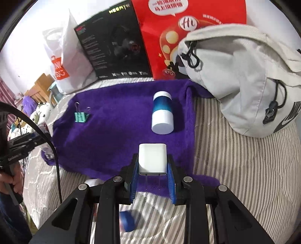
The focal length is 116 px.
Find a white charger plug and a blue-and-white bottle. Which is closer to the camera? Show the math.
White charger plug: at (152, 159), depth ≈ 10.3 cm
Blue-and-white bottle: at (162, 114), depth ≈ 18.0 cm
Depths: 10.3 < 18.0
Closer: white charger plug
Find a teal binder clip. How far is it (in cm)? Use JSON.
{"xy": [81, 116], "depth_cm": 25.7}
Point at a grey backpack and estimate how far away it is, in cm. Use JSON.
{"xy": [244, 79], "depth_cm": 10.2}
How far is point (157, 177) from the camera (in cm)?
15.5
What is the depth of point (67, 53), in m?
0.229
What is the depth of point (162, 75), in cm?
27.2
